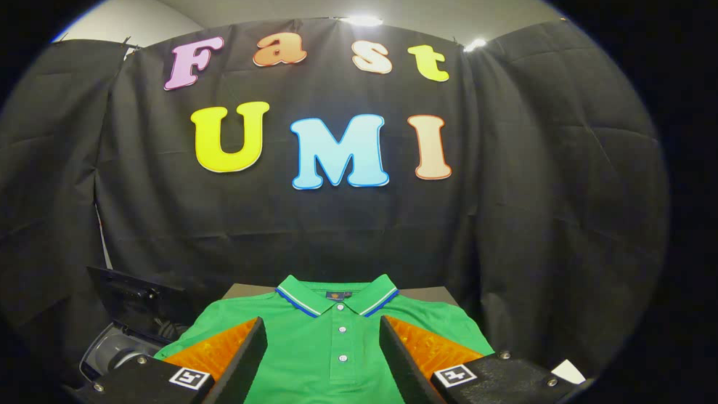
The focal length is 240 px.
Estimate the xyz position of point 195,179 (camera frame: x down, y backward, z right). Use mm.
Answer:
(-117, -760, -622)

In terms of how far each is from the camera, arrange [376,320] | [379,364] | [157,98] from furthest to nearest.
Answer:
[157,98], [376,320], [379,364]

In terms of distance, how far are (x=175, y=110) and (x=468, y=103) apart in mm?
1220

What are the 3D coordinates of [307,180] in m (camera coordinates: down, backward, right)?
(-0.092, -0.857, -0.187)

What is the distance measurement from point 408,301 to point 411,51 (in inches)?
43.24

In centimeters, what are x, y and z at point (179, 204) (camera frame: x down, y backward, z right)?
(-0.5, -73.3, -68.8)

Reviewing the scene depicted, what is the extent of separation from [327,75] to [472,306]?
122.7cm

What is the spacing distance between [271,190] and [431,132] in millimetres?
661

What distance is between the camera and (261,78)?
0.796m

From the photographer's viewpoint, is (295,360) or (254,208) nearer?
(295,360)

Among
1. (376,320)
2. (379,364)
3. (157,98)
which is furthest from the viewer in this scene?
(157,98)

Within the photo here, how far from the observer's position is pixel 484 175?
0.839 m

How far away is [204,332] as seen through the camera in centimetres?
19.8

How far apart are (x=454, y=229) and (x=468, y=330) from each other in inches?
28.21

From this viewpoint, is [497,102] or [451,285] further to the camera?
[451,285]

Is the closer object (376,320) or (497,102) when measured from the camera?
(376,320)

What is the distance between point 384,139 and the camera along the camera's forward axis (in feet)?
2.812

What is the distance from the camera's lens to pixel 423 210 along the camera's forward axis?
891 mm

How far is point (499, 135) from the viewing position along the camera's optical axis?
767 millimetres

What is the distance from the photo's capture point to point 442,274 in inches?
36.43

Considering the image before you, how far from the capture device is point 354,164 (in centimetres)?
86.0

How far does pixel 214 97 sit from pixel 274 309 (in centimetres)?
94.8

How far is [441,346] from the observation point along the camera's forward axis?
96 mm
